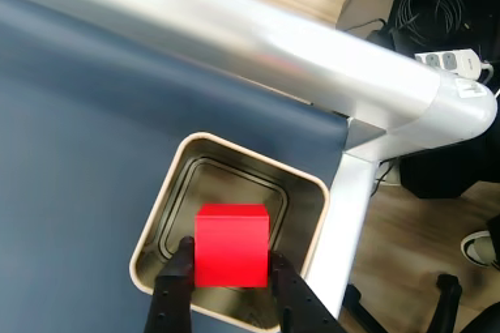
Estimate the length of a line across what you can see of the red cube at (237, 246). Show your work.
Real span: about 3.4 cm
Edge pixels: (195, 246), (269, 246)
Span in the image = 269 - 195 = 74 px
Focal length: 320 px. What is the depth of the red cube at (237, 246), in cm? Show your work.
Depth = focal length * real span / span in the image = 320 * 3.4 / 74 = 14.7 cm
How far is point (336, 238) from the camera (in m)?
0.250
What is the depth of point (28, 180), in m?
0.240
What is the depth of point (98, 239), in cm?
23.8
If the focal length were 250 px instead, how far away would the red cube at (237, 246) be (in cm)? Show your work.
Depth = focal length * real span / span in the image = 250 * 3.4 / 74 = 11.5 cm
